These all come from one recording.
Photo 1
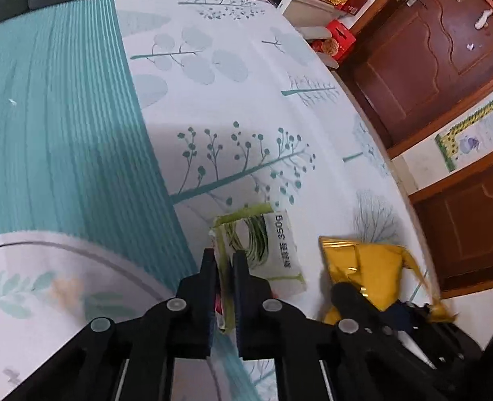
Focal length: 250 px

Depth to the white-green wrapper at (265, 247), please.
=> Approximately 0.147 m
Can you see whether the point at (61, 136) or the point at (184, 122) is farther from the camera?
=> The point at (184, 122)
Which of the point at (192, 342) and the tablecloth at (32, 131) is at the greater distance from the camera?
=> The tablecloth at (32, 131)
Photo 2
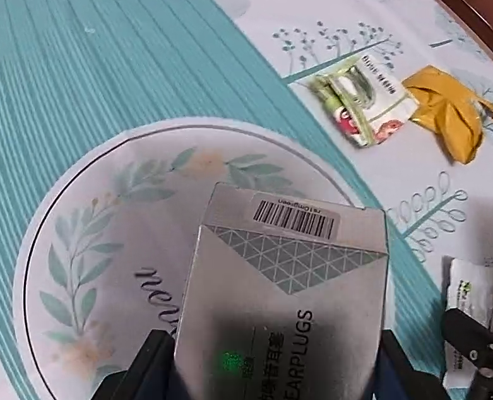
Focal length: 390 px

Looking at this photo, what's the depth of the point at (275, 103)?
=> Approximately 0.247 m
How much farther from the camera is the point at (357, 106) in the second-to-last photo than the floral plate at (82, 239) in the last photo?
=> 1.432 m
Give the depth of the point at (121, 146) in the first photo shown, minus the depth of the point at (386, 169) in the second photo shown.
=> -0.102 m
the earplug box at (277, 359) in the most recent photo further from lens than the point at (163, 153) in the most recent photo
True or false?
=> False
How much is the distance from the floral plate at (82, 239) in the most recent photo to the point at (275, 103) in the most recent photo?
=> Approximately 0.143 m
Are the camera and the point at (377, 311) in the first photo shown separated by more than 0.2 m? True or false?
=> False
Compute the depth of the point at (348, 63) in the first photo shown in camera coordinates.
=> Approximately 1.725 m
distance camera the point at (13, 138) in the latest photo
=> Approximately 0.207 m
